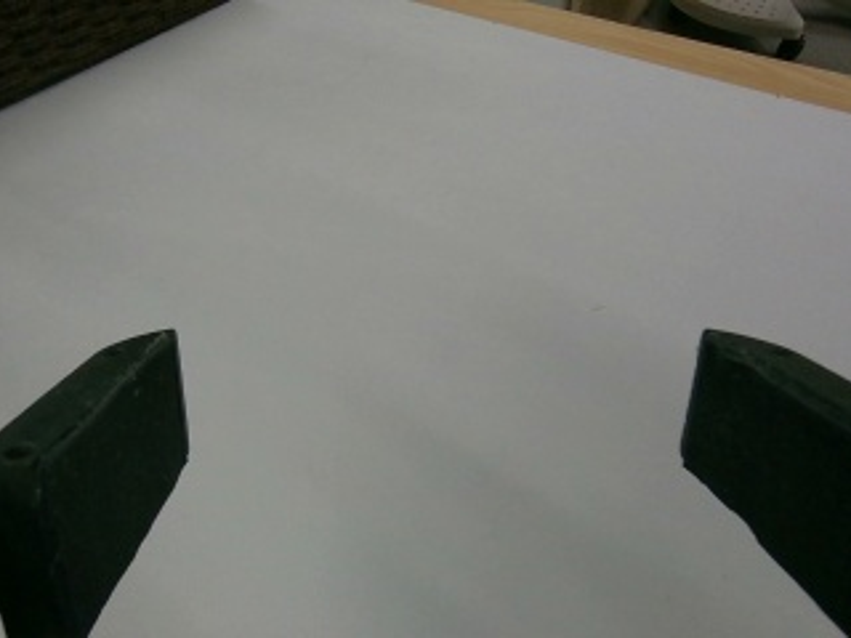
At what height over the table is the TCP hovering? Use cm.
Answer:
approx. 10cm
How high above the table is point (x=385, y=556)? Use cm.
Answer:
approx. 0cm
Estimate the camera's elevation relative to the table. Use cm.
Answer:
approx. 19cm
